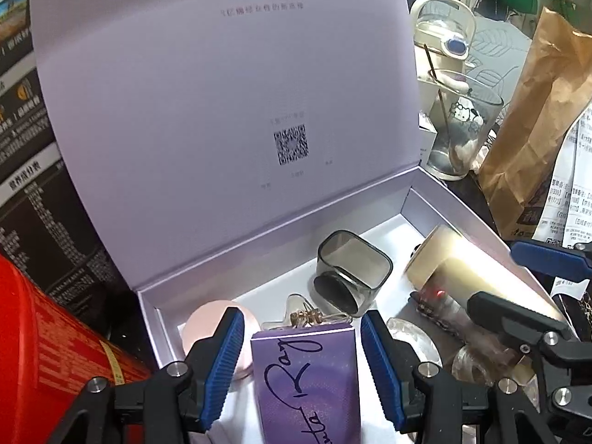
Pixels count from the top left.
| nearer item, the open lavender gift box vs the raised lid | the raised lid |
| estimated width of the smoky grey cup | 4.3 cm |
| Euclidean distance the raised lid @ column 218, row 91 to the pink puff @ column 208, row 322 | 12.9 cm |
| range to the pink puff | 16.2 cm |
